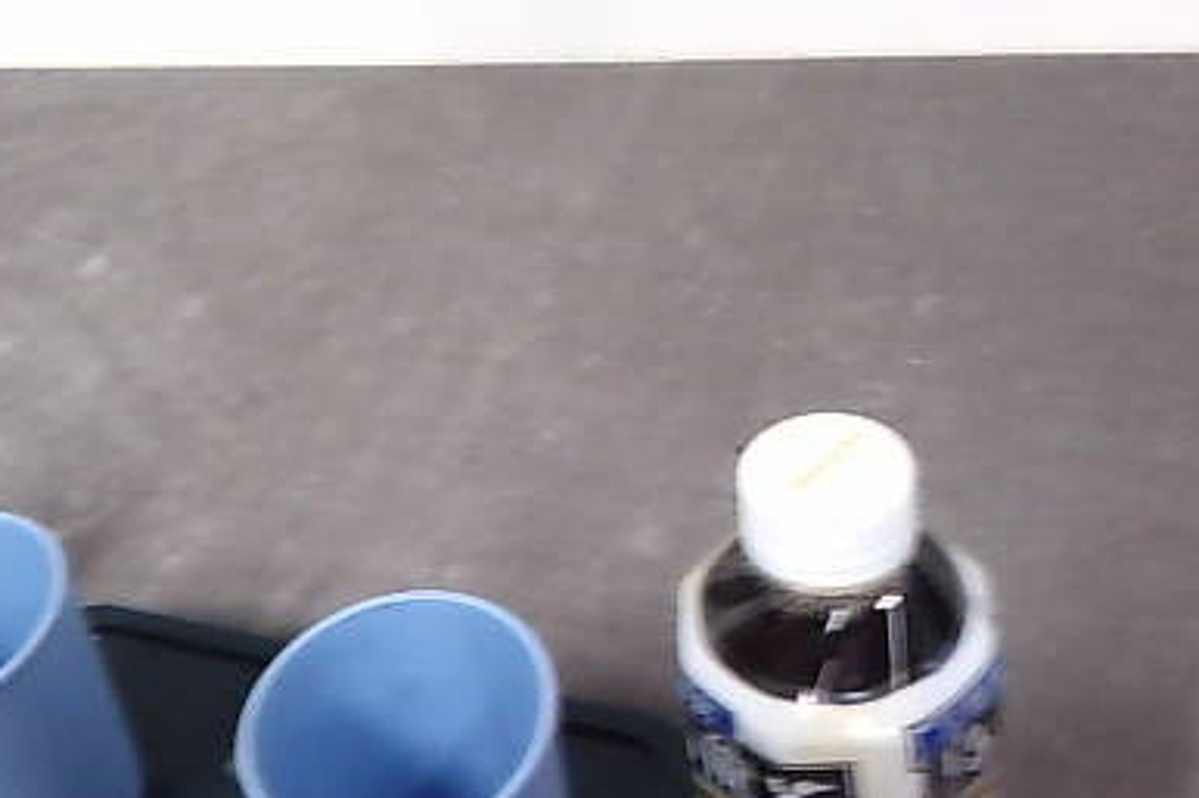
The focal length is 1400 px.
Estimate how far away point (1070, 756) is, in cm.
42.6
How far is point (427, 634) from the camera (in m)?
0.386
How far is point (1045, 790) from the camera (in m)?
0.420
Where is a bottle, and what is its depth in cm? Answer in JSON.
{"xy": [840, 672], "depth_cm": 25.9}
